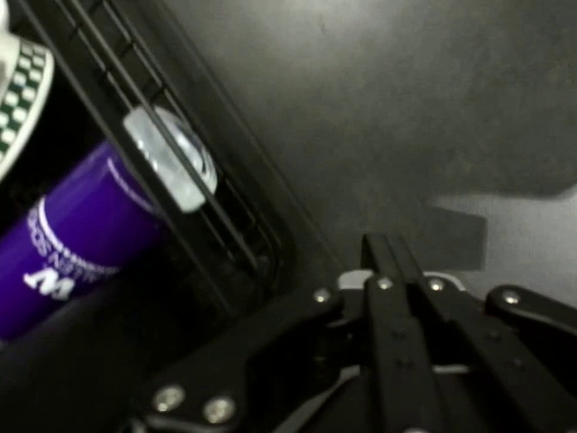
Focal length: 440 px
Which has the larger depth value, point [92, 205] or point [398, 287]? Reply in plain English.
Point [92, 205].
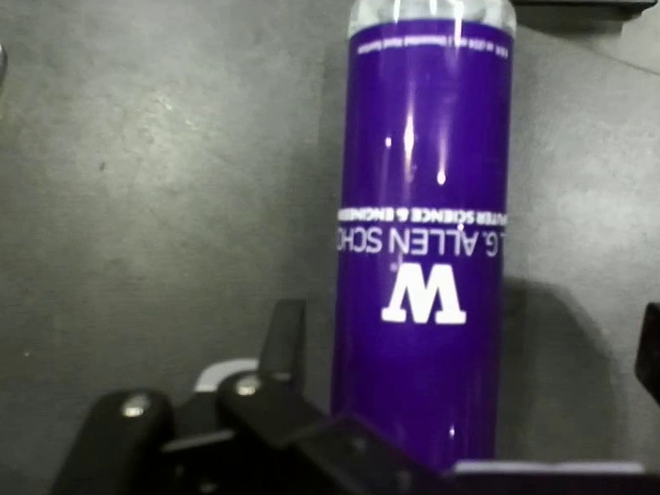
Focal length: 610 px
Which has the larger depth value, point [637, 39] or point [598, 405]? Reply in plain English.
Point [637, 39].
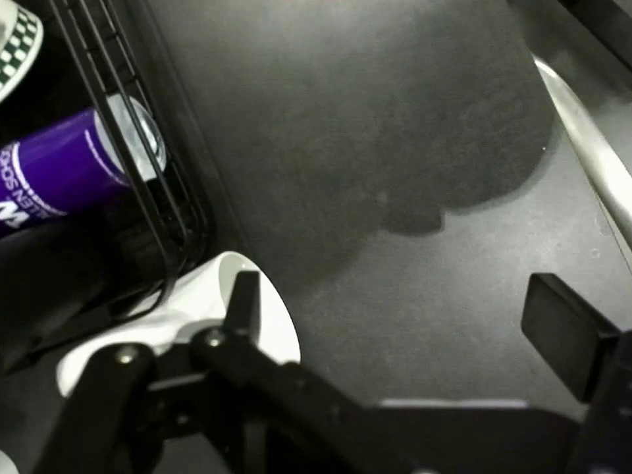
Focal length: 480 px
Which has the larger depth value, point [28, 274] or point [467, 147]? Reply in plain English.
Point [467, 147].
